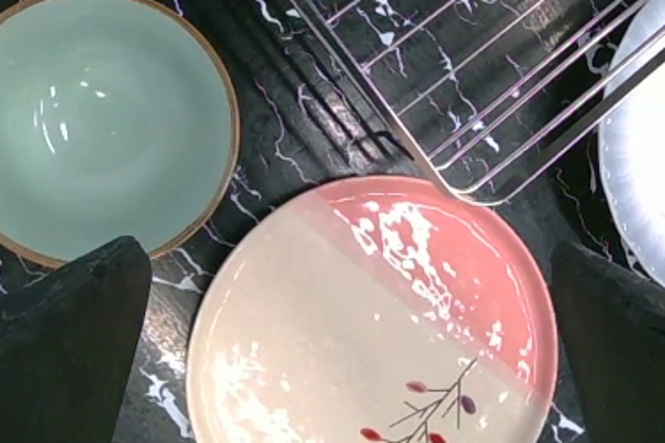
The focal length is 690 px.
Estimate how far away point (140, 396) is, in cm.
35.9
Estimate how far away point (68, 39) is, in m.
0.303
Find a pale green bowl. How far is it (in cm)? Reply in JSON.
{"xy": [93, 123], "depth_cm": 32.1}
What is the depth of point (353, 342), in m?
0.379
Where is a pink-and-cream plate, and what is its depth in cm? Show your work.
Pixel: (376, 357)
Endpoints: (188, 365), (555, 365)
Size in pixels = 555 - 188 = 367 px
True size ≈ 20.9 cm
Distance = focal length × true size / size in pixels = 690 × 20.9 / 367 = 39.3 cm
